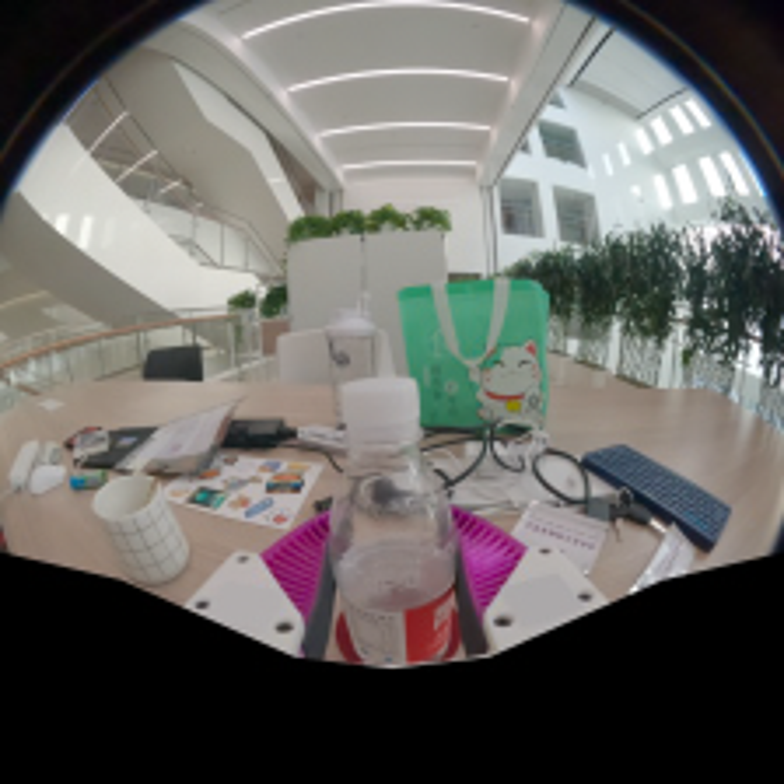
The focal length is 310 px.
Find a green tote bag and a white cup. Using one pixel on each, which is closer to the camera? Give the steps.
Green tote bag: at (474, 351), depth ~ 47.0 cm
White cup: at (166, 547), depth ~ 17.0 cm
Depths: 17.0 < 47.0
Closer to the camera: white cup
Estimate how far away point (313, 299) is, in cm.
275.7
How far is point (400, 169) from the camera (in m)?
5.63
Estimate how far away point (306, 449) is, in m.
0.45
